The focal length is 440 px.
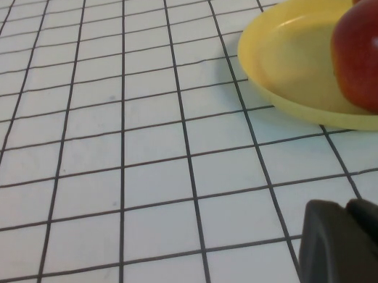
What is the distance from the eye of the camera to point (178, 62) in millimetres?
408

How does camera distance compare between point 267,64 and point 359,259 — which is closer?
point 359,259

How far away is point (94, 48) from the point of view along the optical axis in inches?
17.61

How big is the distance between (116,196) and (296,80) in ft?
0.566

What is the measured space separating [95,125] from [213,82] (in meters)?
0.106

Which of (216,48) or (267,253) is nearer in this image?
(267,253)

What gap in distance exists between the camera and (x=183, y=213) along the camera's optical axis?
278 mm

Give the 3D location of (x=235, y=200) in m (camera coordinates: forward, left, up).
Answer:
(0.281, -0.029, -0.037)

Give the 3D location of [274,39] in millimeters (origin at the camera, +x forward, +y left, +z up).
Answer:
(405, -77, 92)

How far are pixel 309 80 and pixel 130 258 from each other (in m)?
0.201

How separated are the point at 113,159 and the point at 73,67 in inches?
5.71

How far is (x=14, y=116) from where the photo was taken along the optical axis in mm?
378

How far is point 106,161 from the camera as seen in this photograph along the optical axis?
12.70 inches

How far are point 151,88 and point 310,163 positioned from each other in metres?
0.154

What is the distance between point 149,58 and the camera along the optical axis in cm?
42.1

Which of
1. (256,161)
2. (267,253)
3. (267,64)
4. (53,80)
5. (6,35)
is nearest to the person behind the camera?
(267,253)

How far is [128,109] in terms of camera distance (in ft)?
1.202

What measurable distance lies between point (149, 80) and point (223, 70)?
67 millimetres

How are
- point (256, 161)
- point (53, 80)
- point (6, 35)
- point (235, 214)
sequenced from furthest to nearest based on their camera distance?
point (6, 35) → point (53, 80) → point (256, 161) → point (235, 214)

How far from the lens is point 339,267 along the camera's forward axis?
8.0 centimetres

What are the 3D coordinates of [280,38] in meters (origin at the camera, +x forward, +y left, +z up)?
(0.407, -0.083, 0.094)

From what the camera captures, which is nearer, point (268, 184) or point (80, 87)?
point (268, 184)

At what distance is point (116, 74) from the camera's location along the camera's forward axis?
407 millimetres
